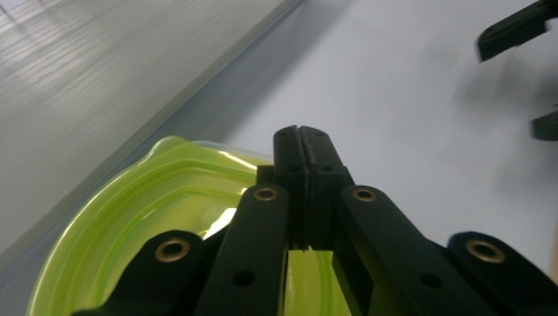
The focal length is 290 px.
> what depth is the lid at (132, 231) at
~0.143 m
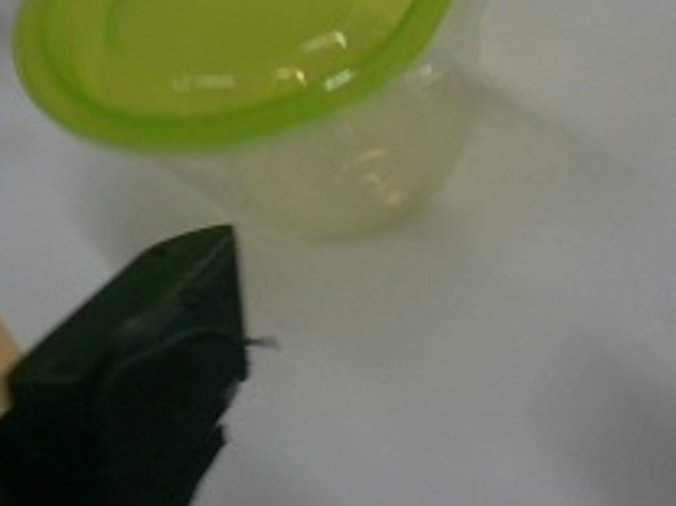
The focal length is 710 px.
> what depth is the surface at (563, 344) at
~0.152 m
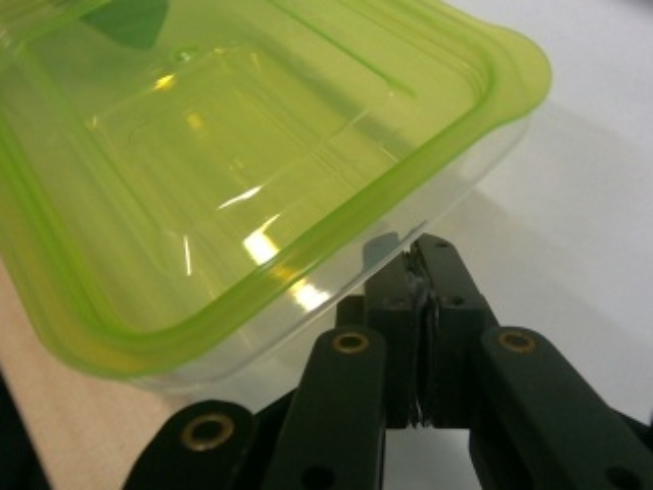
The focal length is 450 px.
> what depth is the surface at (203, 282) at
~0.154 m
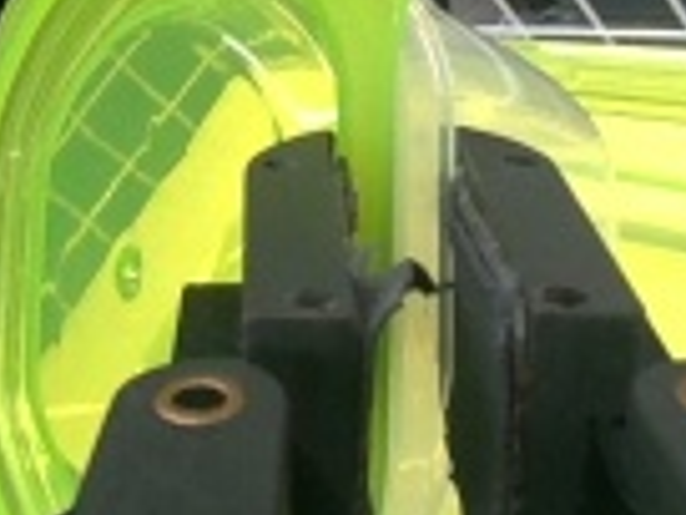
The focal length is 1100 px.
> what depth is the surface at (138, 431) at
~0.071 m
